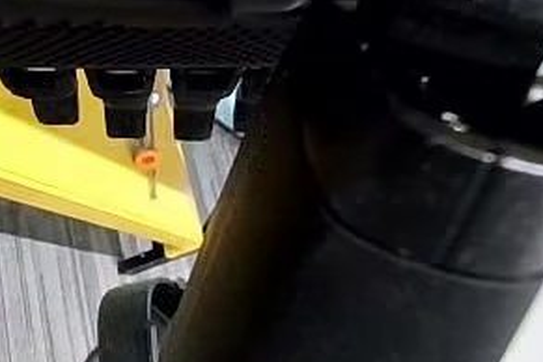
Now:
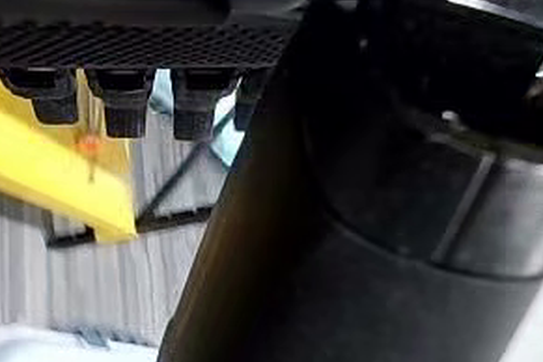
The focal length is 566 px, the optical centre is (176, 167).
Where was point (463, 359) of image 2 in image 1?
on the gripper
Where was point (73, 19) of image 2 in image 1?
on the gripper
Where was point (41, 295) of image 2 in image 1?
hidden
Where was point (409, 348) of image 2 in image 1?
on the gripper
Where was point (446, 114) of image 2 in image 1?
on the gripper
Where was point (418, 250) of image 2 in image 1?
on the gripper
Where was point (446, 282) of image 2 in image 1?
on the gripper
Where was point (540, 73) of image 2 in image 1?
on the gripper
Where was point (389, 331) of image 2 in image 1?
on the gripper
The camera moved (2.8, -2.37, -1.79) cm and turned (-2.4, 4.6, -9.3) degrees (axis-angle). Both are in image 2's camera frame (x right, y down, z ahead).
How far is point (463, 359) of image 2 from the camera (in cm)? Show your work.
Same point in image 1: it moves with the camera, so can't triangulate
Depth by eye ≈ 6.6 cm
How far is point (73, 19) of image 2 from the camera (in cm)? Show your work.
Same point in image 1: it moves with the camera, so can't triangulate
Depth by eye ≈ 6.9 cm
